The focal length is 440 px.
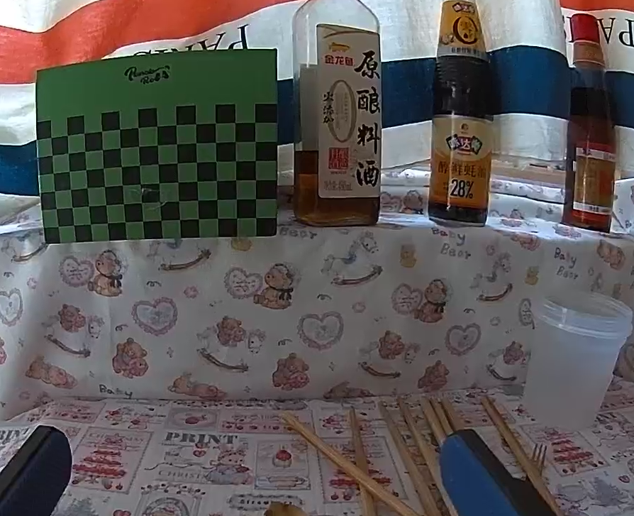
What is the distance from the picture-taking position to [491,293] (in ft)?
1.187

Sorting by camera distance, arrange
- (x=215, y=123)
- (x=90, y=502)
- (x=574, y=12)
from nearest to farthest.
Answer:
(x=90, y=502) < (x=215, y=123) < (x=574, y=12)

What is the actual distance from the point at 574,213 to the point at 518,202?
7.2cm

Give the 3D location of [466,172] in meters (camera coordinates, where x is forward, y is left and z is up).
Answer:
(0.374, -0.137, 0.078)

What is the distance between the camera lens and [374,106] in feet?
1.103

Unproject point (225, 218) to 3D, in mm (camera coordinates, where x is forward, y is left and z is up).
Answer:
(294, 62, 27)

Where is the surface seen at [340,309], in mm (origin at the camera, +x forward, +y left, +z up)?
(343, -19, -41)

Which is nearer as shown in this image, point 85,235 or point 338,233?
point 85,235

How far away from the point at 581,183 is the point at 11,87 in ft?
1.904

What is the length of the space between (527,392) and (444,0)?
36.8cm

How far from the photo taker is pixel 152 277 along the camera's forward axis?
312 millimetres

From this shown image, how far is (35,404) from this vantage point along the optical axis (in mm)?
313

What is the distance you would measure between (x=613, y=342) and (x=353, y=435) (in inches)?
8.69

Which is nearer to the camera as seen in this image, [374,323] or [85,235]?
[85,235]

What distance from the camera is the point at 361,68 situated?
32.3 cm

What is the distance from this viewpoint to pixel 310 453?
28.2cm

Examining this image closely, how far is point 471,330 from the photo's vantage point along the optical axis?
0.370 meters

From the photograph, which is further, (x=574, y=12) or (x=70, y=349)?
(x=574, y=12)

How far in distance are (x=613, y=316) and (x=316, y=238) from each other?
27.0 centimetres

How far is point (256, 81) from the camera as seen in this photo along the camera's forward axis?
27.3cm

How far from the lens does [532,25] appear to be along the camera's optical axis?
0.322 m

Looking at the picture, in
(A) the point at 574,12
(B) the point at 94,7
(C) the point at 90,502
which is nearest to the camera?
(C) the point at 90,502

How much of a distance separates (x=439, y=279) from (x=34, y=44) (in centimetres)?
42.5
